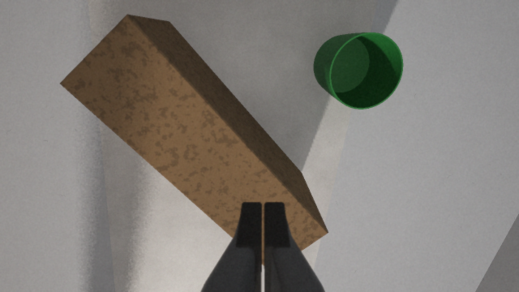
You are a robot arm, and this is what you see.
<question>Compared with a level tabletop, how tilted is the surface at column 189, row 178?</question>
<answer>0°</answer>
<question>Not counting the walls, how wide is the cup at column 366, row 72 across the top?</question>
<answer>4.8 cm</answer>
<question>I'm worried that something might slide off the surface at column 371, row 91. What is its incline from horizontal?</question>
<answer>88°</answer>
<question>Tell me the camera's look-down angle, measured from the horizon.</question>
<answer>68°</answer>
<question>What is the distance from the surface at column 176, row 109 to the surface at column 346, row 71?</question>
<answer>14.9 cm</answer>
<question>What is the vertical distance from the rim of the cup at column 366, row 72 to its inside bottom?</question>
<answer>4.7 cm</answer>
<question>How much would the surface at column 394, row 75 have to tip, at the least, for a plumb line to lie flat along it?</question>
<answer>1°</answer>
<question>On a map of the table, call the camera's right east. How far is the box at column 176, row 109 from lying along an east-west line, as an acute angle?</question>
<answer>50°</answer>
